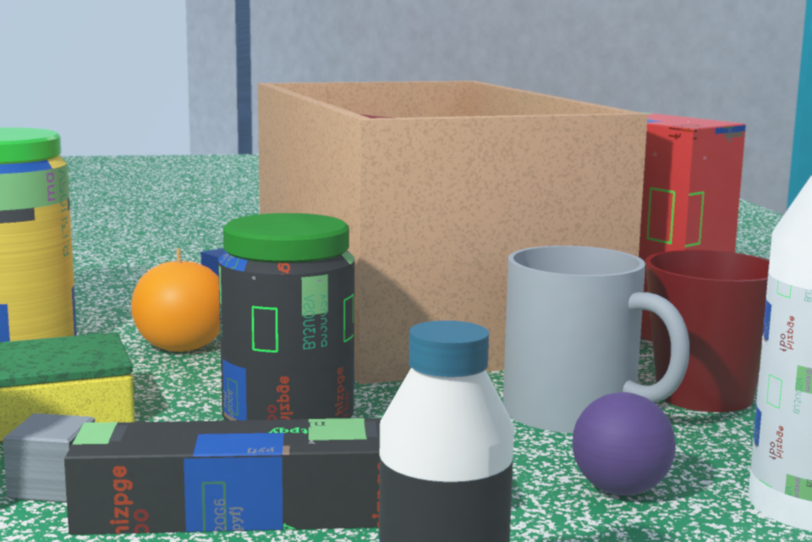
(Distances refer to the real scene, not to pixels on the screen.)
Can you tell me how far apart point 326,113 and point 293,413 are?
23.1 cm

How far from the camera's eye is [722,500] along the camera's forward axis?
575mm

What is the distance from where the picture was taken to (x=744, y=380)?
2.276ft

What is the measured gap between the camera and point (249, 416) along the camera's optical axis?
25.07 inches

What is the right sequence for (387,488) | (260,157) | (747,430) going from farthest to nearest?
(260,157) → (747,430) → (387,488)

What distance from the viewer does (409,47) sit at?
516.3cm

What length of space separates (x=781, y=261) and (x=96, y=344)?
395mm

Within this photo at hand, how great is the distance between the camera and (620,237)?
2.550 ft

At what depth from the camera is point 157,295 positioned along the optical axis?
769mm

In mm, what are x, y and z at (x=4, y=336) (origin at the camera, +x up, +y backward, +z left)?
(-43, -746, 262)

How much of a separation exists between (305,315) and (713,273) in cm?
28.4

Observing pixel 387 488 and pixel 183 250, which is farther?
pixel 183 250

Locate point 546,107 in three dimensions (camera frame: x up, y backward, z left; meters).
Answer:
(0.126, -0.883, -0.109)

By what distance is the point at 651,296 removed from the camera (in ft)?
2.115

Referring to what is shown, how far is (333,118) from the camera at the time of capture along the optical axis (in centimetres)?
75.5

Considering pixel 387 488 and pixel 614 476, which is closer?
pixel 387 488

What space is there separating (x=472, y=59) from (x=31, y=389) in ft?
14.618
